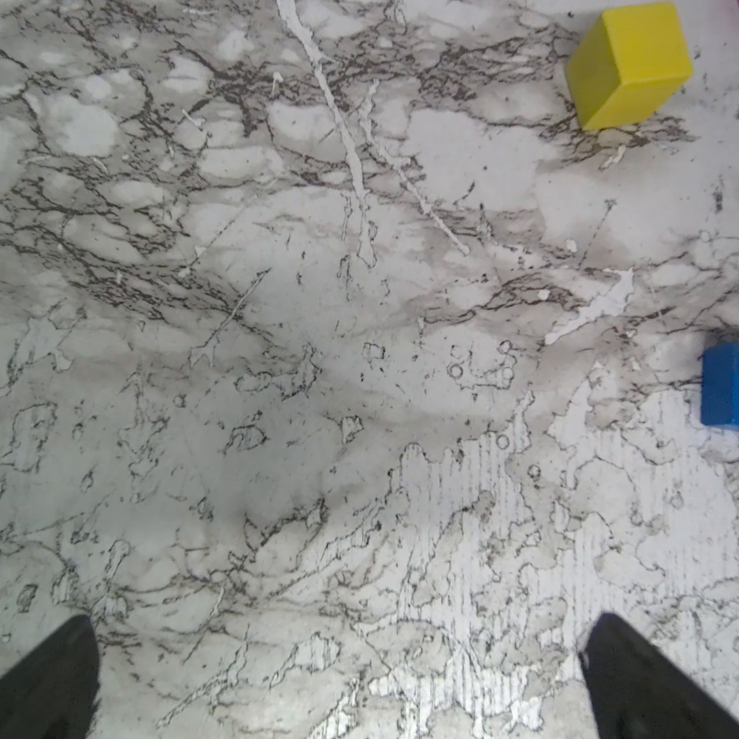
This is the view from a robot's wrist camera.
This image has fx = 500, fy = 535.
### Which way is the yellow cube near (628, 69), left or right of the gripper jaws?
Right, judging by the image.

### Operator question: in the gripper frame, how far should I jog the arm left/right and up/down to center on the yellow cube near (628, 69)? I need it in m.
It's 0.112 metres right and 0.094 metres up.

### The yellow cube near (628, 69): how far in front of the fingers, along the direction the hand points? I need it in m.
Looks like 0.152 metres.

